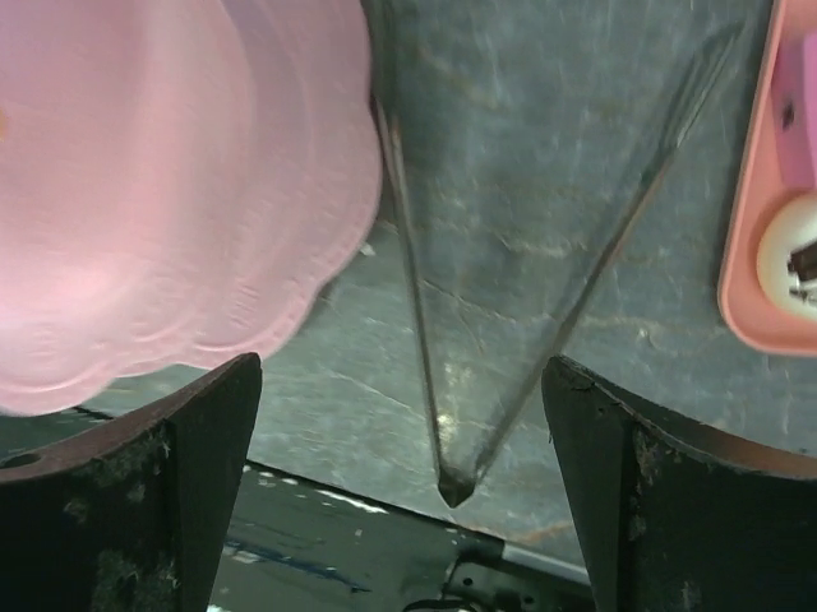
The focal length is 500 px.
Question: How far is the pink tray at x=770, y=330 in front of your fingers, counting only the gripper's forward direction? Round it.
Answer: 0.07 meters.

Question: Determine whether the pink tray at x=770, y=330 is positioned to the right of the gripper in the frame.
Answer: Yep

